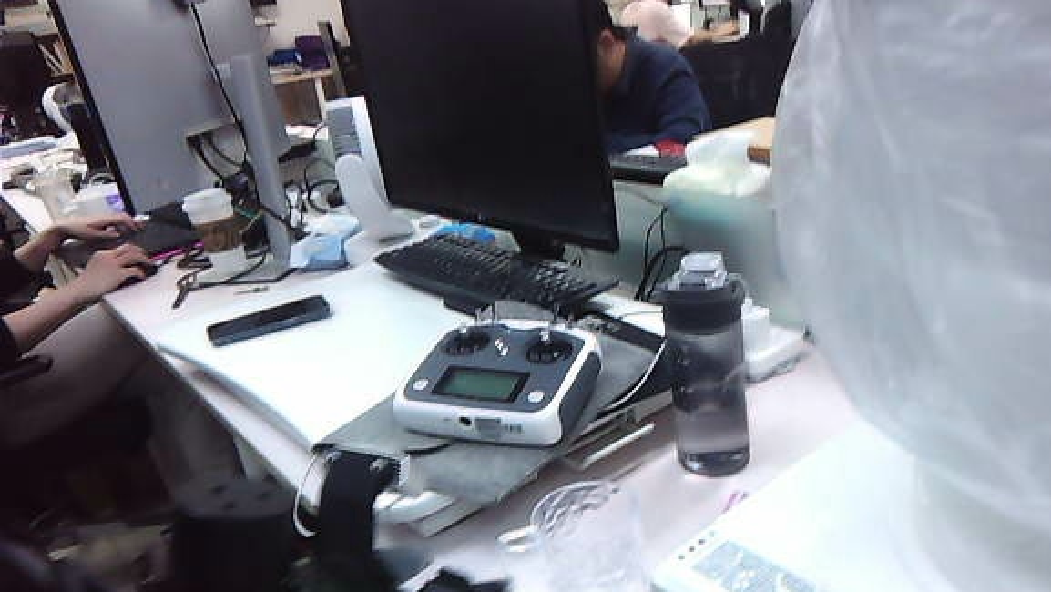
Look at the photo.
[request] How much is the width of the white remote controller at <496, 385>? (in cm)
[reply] About 16.8 cm.
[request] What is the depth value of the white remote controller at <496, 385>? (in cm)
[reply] Looks like 75.6 cm.
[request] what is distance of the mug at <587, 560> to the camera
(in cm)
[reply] Roughly 67.9 cm from the viewpoint.
